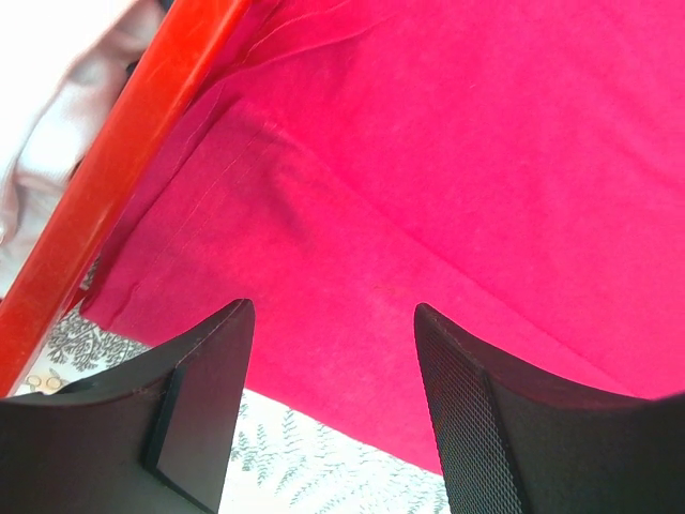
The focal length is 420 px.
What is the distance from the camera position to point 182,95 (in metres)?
0.108

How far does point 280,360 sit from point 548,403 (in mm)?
174

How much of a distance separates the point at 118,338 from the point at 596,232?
0.847 feet

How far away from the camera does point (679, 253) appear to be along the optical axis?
24.0 centimetres

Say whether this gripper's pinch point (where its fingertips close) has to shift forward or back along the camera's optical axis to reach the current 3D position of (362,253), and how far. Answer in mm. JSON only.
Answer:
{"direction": "forward", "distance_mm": 62}

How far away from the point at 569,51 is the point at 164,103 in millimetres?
189

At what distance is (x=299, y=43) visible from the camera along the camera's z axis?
178mm

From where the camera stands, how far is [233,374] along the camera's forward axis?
0.125 meters

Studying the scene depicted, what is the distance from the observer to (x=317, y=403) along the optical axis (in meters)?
0.234

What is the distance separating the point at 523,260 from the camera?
0.227 metres

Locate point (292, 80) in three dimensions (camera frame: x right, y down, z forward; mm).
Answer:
(-18, -79, 183)

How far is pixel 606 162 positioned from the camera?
0.217 metres

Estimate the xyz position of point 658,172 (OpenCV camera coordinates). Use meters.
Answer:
(0.175, -0.047, 0.223)

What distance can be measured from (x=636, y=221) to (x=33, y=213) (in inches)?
11.35

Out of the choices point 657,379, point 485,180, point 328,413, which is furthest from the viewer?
point 657,379

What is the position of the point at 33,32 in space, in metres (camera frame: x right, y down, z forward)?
(-0.083, -0.063, 0.114)

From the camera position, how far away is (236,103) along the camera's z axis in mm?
182

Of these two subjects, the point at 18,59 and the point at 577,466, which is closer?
the point at 577,466

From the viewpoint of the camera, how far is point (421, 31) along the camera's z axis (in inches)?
7.29

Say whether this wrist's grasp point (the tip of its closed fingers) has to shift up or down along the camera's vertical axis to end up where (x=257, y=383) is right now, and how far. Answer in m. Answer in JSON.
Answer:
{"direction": "down", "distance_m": 0.048}

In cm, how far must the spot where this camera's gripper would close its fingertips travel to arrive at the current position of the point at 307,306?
6.7

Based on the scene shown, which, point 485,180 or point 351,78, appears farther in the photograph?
point 485,180

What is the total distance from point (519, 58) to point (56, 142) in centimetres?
19.3

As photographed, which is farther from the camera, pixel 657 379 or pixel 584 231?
pixel 657 379

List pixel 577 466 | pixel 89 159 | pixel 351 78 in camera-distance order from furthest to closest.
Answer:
pixel 351 78 → pixel 89 159 → pixel 577 466

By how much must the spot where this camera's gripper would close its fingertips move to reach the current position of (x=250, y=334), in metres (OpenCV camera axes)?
(-0.029, 0.009, 0.003)

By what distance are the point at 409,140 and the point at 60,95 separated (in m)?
0.140
